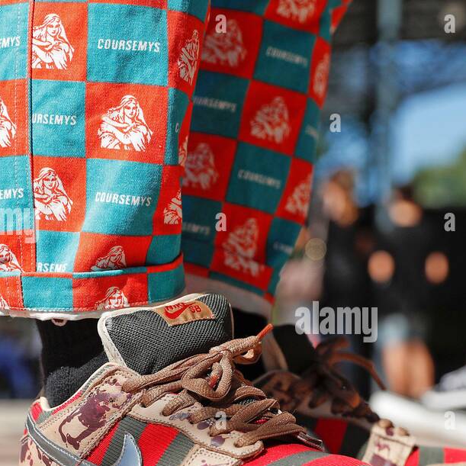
what is distance of the brown sneaker seen at x=193, y=454 to the camera
A: 110.6 centimetres
B: 466.5 centimetres
C: 227.1 centimetres
A: 110.6 centimetres
Along the viewing direction, how far away is the shoelace seen at x=220, y=393?
A: 111.4 centimetres
B: 320.8 centimetres
C: 189.0 centimetres
D: 65.6 centimetres
A: 111.4 centimetres
From this vantage point, how far off is the black sock seen at x=68, y=357?
A: 272.5 centimetres
B: 77.7 centimetres
C: 118.1 centimetres
D: 179.3 centimetres
C: 118.1 centimetres
What distance separates the black sock seen at x=68, y=357 from the shoelace seen at x=220, y=393?
A: 6.7 centimetres
B: 3.2 centimetres
C: 14.1 centimetres
C: 14.1 centimetres
